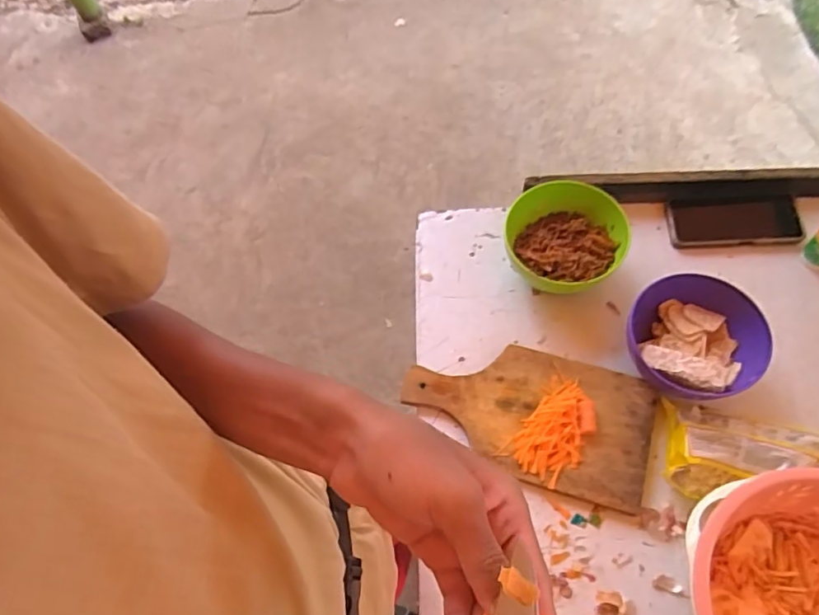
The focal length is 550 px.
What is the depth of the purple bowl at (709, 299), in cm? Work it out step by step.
Endpoints: (626, 338), (772, 338)
Actual size: about 17.3 cm
Size in the image = 772 - 626 = 146 px
Depth = focal length * actual size / size in the image = 550 * 17.3 / 146 = 65.2 cm
